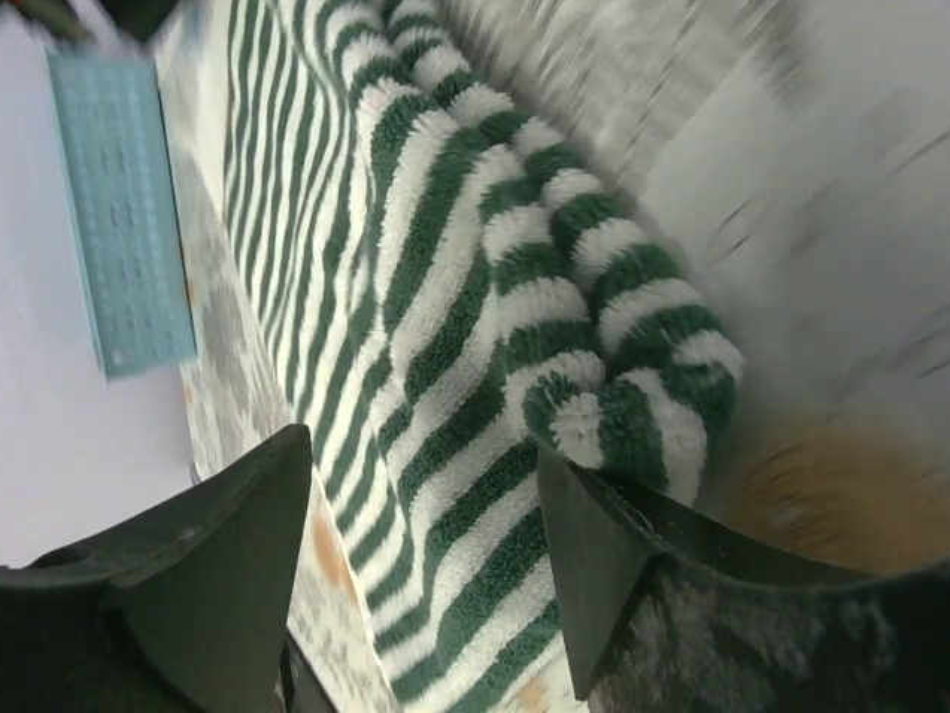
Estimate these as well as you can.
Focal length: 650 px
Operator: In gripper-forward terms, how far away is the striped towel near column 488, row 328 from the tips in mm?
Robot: 18 millimeters.
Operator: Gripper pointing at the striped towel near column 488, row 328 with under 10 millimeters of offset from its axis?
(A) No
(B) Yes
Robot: A
